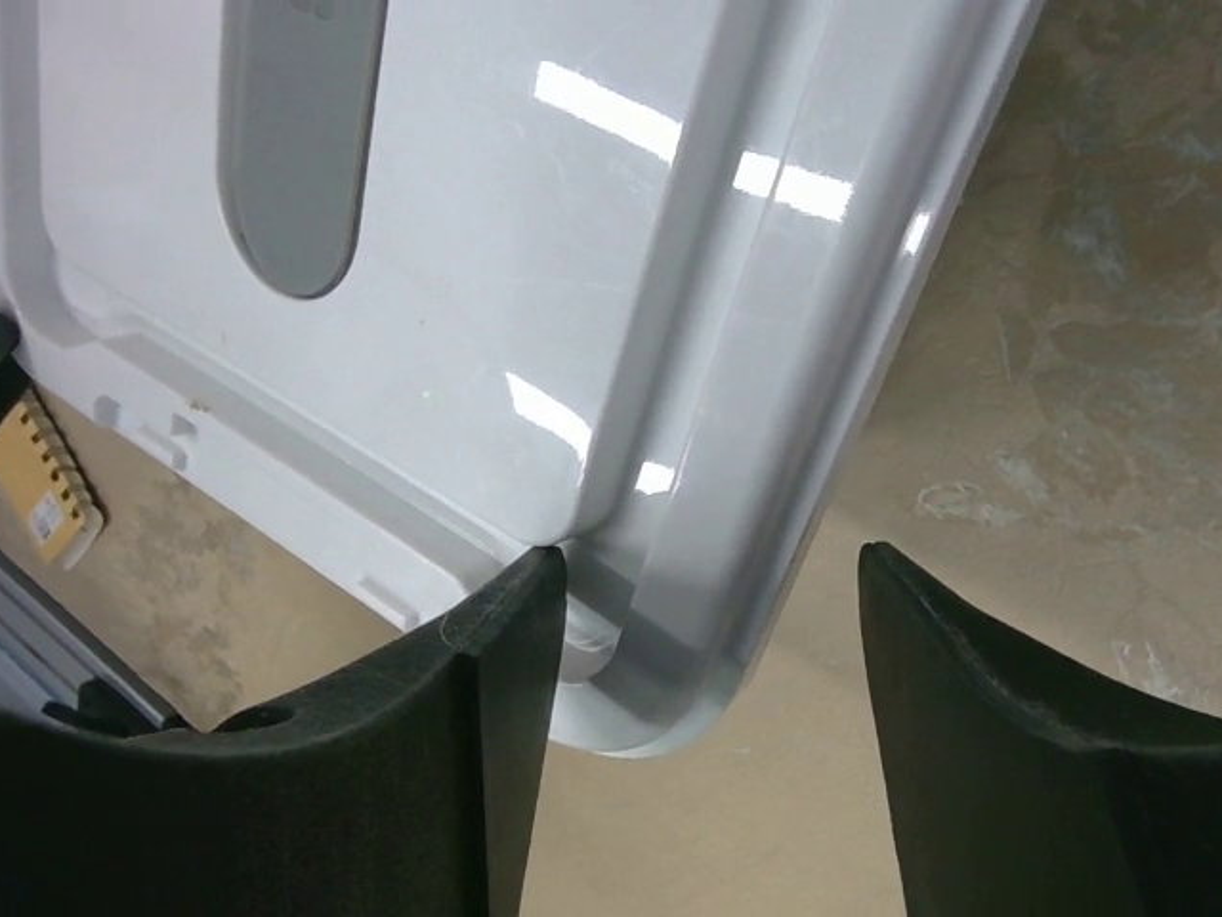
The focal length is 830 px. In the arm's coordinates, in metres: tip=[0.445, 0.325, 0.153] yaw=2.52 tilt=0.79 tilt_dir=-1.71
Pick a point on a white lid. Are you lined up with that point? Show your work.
White lid: pixel (583, 209)
Where the gripper would land if it went straight down: (711, 556)
Error right in the image: about -0.008 m
Error up in the image: about 0.059 m
Image right, in the arm's axes = (cos(yaw), sin(yaw)) = (cos(2.52), sin(2.52)) = (-0.813, 0.582)
Image up, in the arm's axes = (-sin(yaw), cos(yaw)) = (-0.582, -0.813)
Move = error right * image right + error up * image up = -0.008 * (-0.813, 0.582) + 0.059 * (-0.582, -0.813) = (-0.028, -0.053) m
New position = tip + move = (0.445, 0.325) + (-0.028, -0.053) = (0.417, 0.272) m
Distance to move = sqrt((-0.028)^2 + (-0.053)^2) = 0.060 m
Lined up (within 0.02 m)? 0.060 >= 0.02, so no
